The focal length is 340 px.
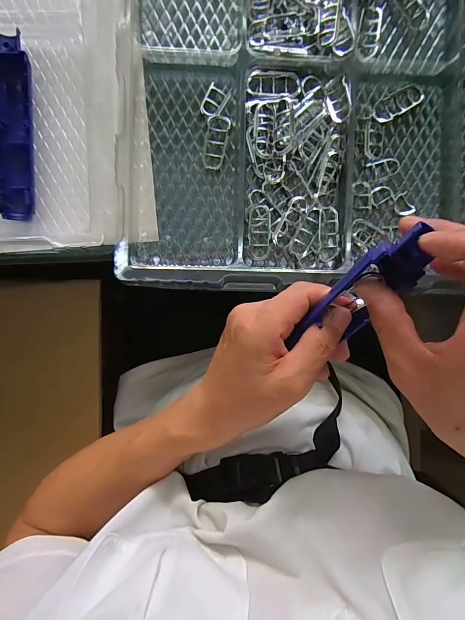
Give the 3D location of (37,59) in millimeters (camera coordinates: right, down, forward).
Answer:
(-192, -246, 339)

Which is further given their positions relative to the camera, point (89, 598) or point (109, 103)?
point (109, 103)

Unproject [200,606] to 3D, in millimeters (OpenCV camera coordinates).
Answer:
(-20, 190, 220)

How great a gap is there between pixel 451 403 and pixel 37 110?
0.430 meters

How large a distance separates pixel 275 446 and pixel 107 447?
15.2 centimetres

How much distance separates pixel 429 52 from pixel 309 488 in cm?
43.3

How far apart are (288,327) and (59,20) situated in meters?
0.373

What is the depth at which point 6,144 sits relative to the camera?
33.1cm

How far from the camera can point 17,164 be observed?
1.098 feet

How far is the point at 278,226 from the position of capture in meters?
0.341

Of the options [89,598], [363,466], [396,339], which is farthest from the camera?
[363,466]

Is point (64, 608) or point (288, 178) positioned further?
point (288, 178)

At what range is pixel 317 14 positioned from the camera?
32.8cm

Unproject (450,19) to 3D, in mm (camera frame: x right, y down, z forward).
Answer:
(219, -292, 346)

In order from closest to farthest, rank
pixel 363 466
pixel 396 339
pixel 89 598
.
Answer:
pixel 396 339, pixel 89 598, pixel 363 466

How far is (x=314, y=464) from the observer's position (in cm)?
31.7

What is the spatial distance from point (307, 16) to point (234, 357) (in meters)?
0.333

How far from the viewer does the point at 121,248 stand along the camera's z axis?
1.028ft

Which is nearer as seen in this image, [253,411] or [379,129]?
[253,411]

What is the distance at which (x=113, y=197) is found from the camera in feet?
1.137

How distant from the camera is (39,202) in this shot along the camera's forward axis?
343 millimetres

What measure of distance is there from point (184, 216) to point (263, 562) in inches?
12.02

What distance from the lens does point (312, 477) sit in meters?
0.281
